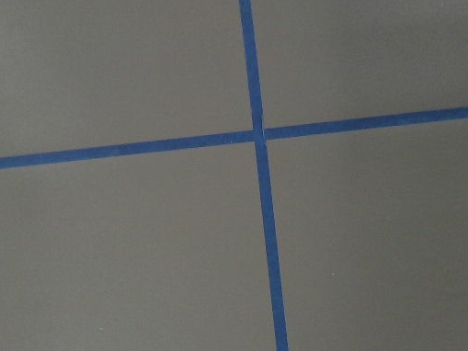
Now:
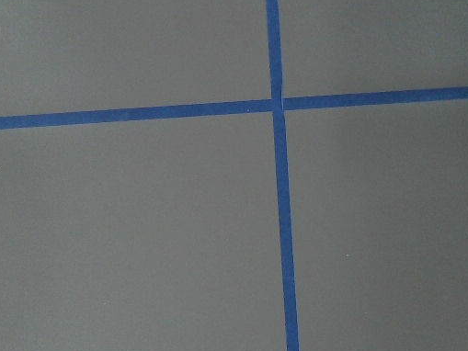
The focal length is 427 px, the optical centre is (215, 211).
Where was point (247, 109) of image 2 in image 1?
[230, 141]
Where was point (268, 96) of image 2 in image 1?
[250, 128]
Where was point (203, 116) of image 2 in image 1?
[189, 148]
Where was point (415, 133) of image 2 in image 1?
[390, 156]
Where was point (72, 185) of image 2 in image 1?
[68, 218]
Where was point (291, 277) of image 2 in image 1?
[279, 298]
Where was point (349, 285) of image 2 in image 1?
[336, 303]
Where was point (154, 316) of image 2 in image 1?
[151, 340]
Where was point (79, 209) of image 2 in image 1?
[76, 241]
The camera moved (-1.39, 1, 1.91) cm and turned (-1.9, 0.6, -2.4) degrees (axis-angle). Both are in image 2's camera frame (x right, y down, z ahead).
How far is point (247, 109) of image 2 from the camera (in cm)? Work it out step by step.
Match in image 1: (230, 141)
Lens distortion: small
Without the rotation = (230, 141) rotated by (1.9, -0.6, 2.4) degrees = (229, 127)
Parallax in x = 229 - 247 = -18 px
Pixels from centre = 229 - 215 = 14 px
Depth = (focal length * move right - pixels from centre * move ahead) / parallax = (427 * (-1.39) - 14 * 1.91) / (-18) = (-593.53 - 26.74) / (-18) = -620.27 / (-18) = 34.5 cm
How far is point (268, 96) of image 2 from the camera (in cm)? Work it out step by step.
Match in image 1: (250, 128)
Lens distortion: small
Without the rotation = (250, 128) rotated by (1.9, -0.6, 2.4) degrees = (249, 115)
Parallax in x = 249 - 268 = -19 px
Pixels from centre = 249 - 215 = 34 px
Depth = (focal length * move right - pixels from centre * move ahead) / parallax = (427 * (-1.39) - 34 * 1.91) / (-19) = (-593.53 - 64.94) / (-19) = -658.47 / (-19) = 34.7 cm
